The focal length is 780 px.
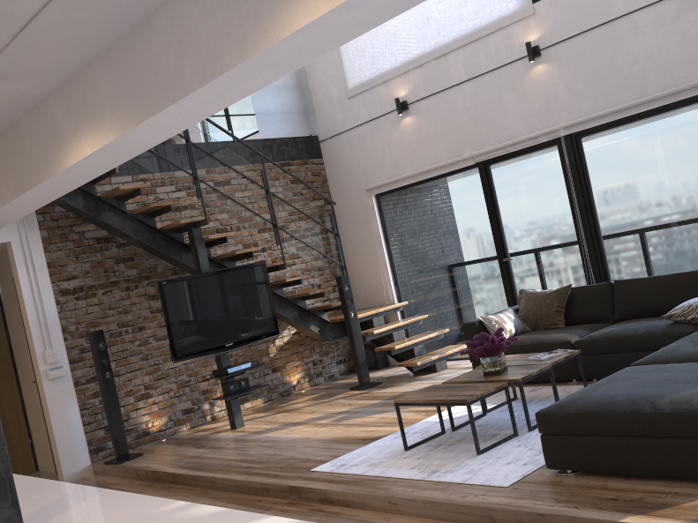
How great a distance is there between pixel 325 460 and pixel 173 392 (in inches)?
116

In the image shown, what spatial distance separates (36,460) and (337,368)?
354 cm

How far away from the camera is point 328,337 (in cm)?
875

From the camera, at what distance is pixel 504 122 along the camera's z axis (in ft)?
25.4

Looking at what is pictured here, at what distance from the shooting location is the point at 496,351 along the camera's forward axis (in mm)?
5310

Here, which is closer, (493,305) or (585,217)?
(585,217)

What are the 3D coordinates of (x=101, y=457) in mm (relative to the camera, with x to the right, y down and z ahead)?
(-2324, 1843, 7304)

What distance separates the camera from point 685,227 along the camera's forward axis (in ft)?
22.0

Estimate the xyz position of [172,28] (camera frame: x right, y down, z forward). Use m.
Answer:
(-0.81, -1.07, 3.61)

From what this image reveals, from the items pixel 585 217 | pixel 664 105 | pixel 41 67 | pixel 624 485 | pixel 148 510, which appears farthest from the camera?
pixel 585 217

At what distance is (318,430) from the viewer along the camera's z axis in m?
6.50

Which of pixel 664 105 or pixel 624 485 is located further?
pixel 664 105

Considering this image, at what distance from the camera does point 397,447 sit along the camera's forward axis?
5.34 m

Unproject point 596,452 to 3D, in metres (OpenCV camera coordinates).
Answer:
(1.22, 0.94, 3.85)

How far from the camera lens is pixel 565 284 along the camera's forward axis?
762 cm

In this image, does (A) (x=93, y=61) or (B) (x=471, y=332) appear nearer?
(A) (x=93, y=61)

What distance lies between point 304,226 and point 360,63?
7.13 ft

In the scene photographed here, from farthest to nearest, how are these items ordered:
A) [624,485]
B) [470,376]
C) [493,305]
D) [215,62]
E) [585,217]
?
[493,305]
[585,217]
[470,376]
[624,485]
[215,62]

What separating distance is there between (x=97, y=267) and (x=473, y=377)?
400 cm

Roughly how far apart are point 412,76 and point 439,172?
108 cm

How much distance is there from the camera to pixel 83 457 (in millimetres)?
7193

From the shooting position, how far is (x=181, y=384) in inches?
314

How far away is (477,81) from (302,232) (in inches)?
91.8
